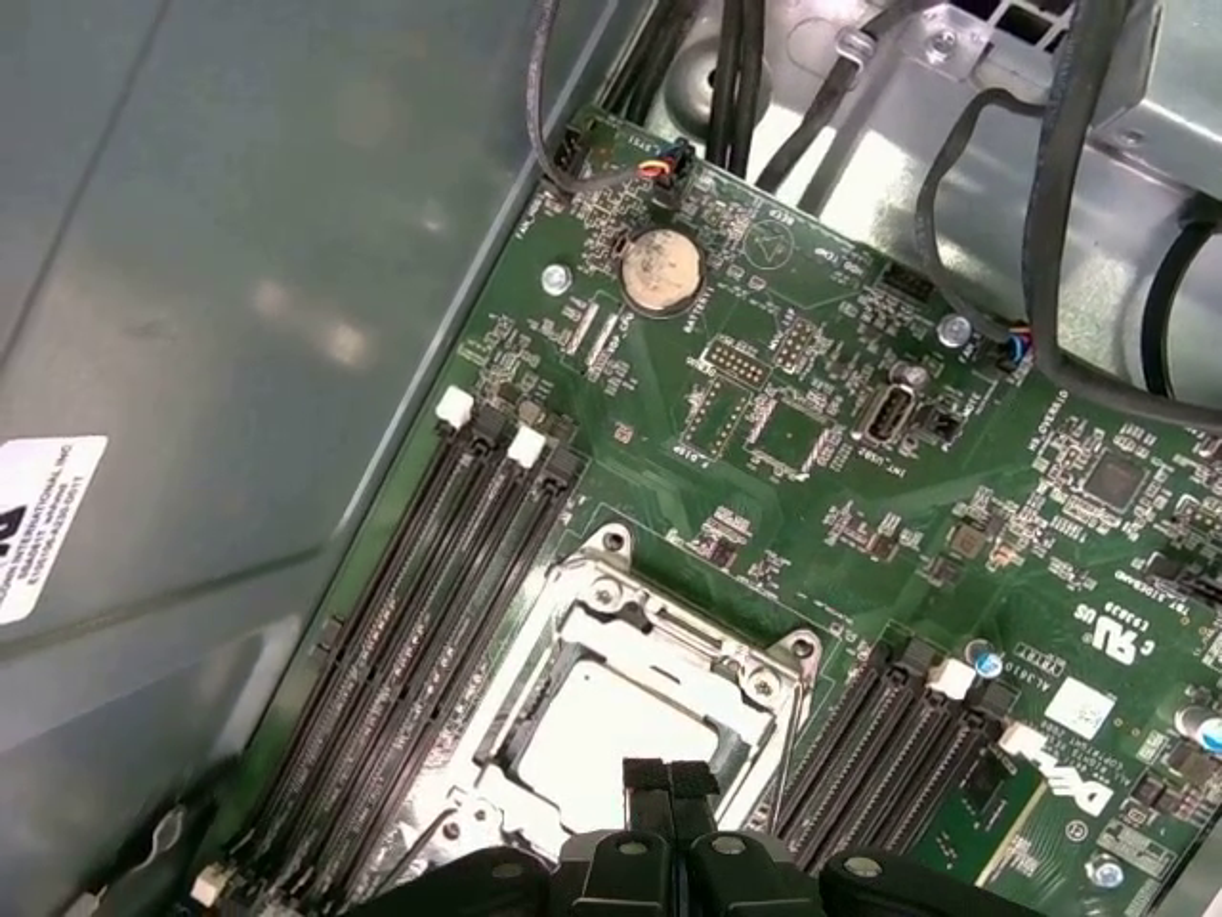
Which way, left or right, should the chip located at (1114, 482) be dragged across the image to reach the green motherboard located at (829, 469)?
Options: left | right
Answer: left
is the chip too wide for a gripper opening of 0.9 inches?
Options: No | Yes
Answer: No
